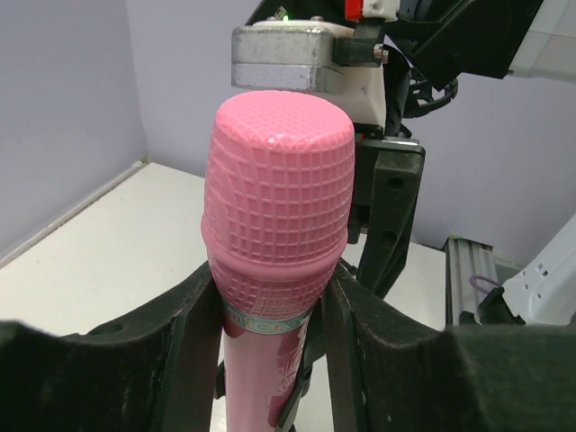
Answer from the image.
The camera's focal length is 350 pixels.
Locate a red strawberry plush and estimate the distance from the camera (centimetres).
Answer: No red strawberry plush visible
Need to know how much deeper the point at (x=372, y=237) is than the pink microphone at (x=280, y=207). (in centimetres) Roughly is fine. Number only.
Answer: 10
